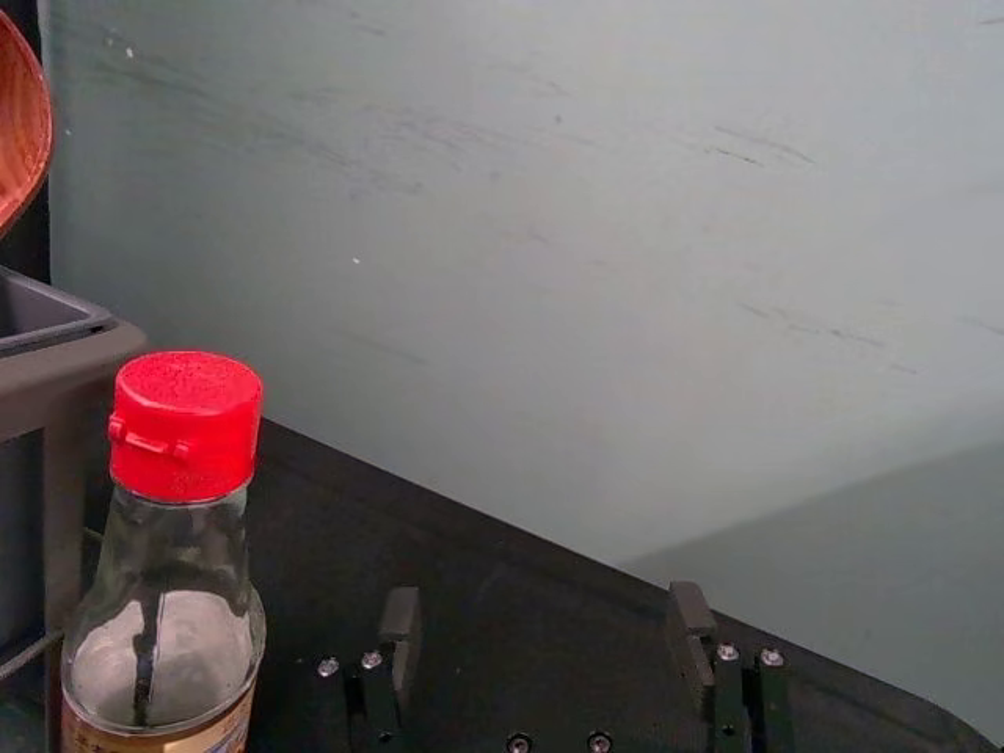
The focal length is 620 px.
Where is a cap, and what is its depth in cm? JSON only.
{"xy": [185, 414], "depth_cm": 12.0}
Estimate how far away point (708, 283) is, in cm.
60.3
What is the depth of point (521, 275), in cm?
65.0
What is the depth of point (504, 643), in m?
0.31
